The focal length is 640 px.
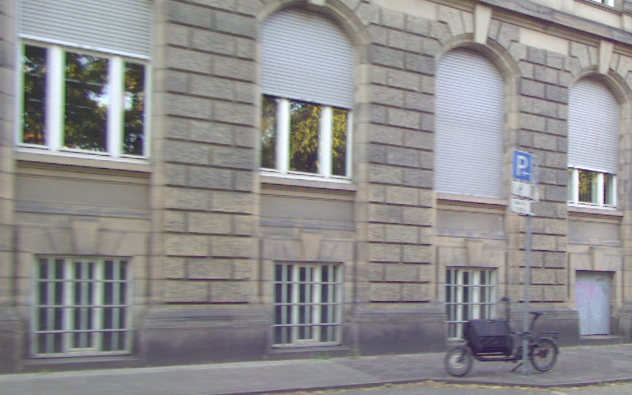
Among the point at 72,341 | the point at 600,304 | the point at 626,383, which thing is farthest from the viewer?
the point at 600,304

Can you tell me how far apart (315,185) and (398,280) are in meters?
2.26

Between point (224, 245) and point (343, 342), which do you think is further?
point (343, 342)

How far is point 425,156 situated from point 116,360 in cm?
639

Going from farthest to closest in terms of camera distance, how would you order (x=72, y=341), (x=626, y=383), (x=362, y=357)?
(x=362, y=357)
(x=72, y=341)
(x=626, y=383)

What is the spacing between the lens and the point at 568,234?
13.7 metres

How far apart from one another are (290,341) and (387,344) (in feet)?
5.78

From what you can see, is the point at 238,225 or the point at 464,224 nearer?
the point at 238,225

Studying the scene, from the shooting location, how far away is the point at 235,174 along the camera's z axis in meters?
10.6

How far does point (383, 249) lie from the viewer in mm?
11530

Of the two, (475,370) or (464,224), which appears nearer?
(475,370)

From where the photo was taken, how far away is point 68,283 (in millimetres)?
9772

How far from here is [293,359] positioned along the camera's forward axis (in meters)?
10.3

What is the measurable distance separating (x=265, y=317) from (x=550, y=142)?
7.23m

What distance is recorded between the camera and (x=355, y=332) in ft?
36.2

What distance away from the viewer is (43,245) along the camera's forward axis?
9.54 metres

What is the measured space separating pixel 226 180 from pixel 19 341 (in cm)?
367

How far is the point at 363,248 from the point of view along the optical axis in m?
11.4

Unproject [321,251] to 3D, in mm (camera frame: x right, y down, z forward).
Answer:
(115, 897, 11192)

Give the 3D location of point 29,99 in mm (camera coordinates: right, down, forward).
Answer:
(-6542, -2104, 16100)

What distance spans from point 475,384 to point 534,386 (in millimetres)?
849

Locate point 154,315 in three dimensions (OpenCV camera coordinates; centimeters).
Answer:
(-238, 171, 980)

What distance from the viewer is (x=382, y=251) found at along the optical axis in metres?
11.5
